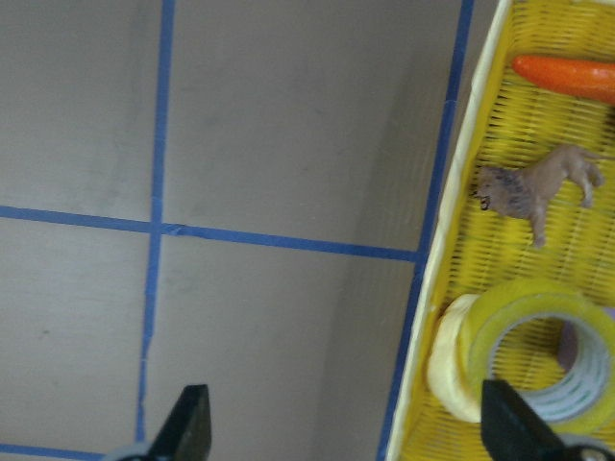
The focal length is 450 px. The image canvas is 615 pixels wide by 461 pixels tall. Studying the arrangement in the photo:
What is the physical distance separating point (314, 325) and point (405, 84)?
222mm

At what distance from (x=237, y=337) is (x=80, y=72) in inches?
10.21

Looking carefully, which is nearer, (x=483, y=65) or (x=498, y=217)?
(x=483, y=65)

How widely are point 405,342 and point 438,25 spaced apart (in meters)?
0.274

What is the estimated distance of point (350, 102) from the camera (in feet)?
1.205

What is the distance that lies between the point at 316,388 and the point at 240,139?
238 mm

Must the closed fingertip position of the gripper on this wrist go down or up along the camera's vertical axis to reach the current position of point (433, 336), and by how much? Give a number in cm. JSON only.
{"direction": "down", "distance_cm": 3.1}

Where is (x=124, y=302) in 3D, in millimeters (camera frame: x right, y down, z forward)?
(-164, 63, 398)

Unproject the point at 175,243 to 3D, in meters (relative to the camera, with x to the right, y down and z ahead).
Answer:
(-0.116, 0.010, 0.388)

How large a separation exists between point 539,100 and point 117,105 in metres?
0.344

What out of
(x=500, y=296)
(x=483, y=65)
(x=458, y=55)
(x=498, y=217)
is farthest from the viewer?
(x=498, y=217)

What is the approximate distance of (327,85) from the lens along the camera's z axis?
1.195 ft

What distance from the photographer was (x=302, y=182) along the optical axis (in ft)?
1.247

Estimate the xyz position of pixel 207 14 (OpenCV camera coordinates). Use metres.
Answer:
(-0.080, -0.172, 0.351)

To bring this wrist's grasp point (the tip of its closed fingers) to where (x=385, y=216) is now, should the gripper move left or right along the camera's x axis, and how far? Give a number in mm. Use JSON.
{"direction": "right", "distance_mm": 55}

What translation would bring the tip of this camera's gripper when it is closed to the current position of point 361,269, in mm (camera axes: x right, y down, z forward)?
(35, -24, 236)

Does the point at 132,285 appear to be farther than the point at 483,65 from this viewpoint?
Yes

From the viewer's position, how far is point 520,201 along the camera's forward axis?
34.9cm

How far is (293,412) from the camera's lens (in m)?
0.424

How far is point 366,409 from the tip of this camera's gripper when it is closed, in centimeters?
29.1

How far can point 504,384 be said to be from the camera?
13.8cm

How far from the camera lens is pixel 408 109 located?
370 mm

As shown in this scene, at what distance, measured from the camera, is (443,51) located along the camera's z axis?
14.21 inches

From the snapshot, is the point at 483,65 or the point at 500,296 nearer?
the point at 483,65

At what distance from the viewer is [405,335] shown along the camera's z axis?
411mm

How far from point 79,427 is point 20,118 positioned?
28.6 centimetres

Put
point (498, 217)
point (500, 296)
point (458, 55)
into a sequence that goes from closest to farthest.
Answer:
point (500, 296)
point (458, 55)
point (498, 217)
